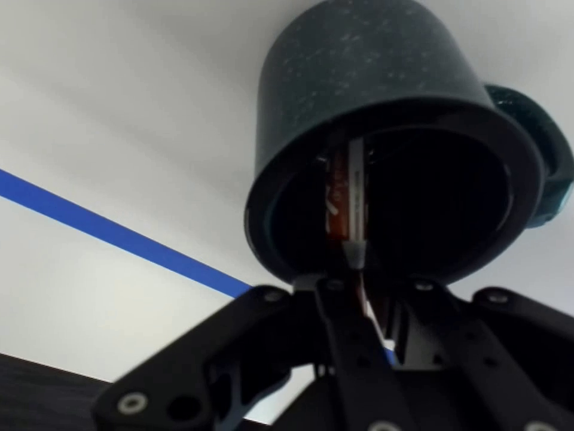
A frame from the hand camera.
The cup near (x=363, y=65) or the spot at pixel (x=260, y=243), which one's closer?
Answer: Comparing the spot at pixel (x=260, y=243) and the cup near (x=363, y=65), the smaller distance from the camera belongs to the cup near (x=363, y=65).
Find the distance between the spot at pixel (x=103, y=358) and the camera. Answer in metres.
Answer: The z-distance from the camera to the spot at pixel (x=103, y=358) is 0.442 m.
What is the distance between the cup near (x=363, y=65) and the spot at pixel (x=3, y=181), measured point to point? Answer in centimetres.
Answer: A straight line from the cup near (x=363, y=65) to the spot at pixel (x=3, y=181) would be 23.2 cm long.
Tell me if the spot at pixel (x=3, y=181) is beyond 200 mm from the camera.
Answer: Yep
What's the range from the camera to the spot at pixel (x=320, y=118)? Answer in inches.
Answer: Measured from the camera, the spot at pixel (x=320, y=118) is 4.7 in away.
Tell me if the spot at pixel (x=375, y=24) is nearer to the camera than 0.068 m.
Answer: Nope
